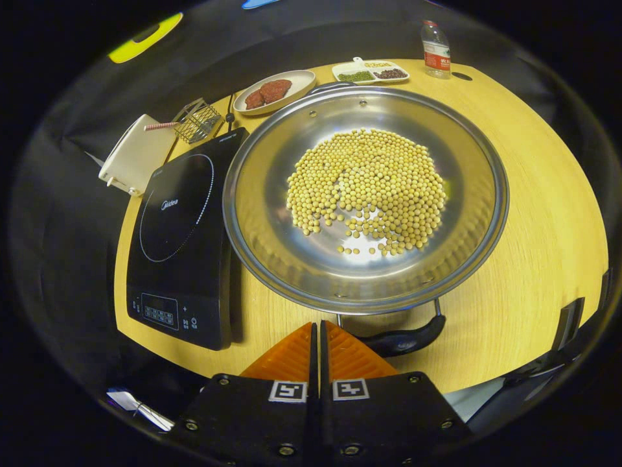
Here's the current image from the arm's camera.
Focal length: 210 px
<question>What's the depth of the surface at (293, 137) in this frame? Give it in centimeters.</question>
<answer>23.8</answer>
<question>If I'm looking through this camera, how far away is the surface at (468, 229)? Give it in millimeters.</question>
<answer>140</answer>
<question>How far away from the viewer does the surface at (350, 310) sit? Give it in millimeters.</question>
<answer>132</answer>
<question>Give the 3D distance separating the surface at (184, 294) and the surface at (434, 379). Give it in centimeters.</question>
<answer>29.8</answer>
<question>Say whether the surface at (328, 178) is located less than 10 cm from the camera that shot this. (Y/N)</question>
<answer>N</answer>
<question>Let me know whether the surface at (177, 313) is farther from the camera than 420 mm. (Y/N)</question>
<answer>N</answer>
